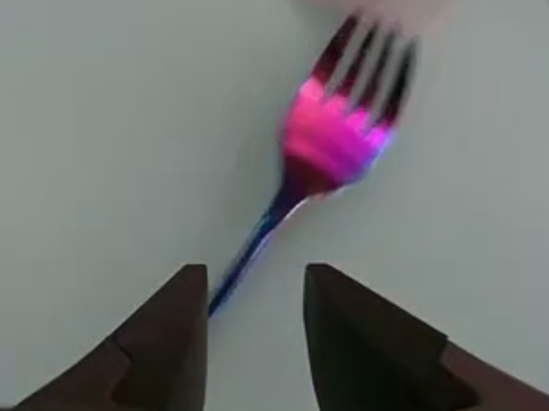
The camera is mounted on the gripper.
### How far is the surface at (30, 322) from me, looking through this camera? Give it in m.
It's 0.135 meters away.

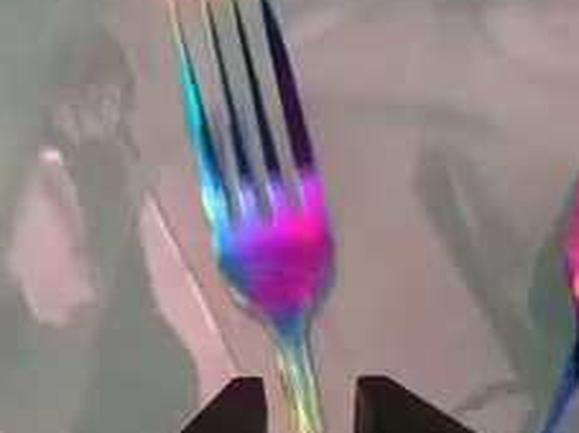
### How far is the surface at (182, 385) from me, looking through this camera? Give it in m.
It's 0.162 meters away.

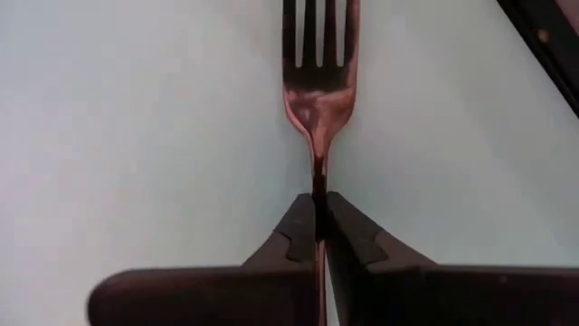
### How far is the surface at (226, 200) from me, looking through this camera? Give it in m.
It's 0.112 meters away.

